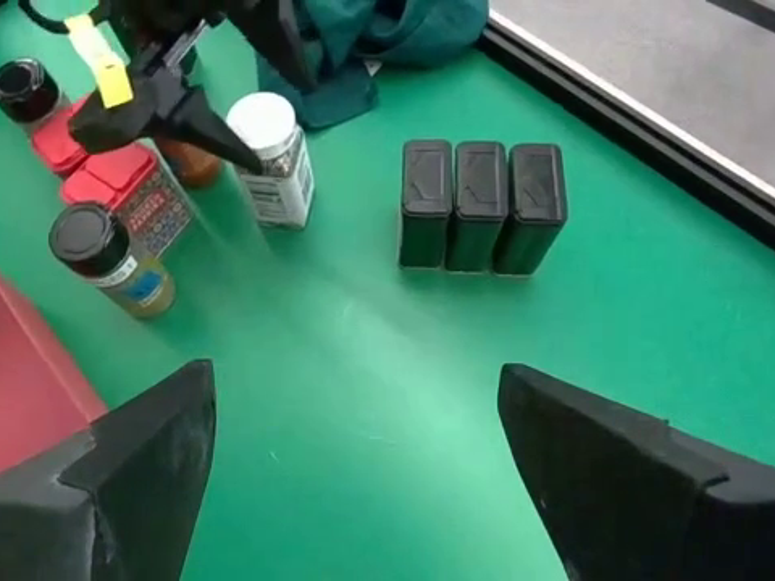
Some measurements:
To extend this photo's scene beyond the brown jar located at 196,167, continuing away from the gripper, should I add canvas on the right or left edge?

Left

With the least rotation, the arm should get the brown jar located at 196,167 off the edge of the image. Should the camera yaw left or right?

Right

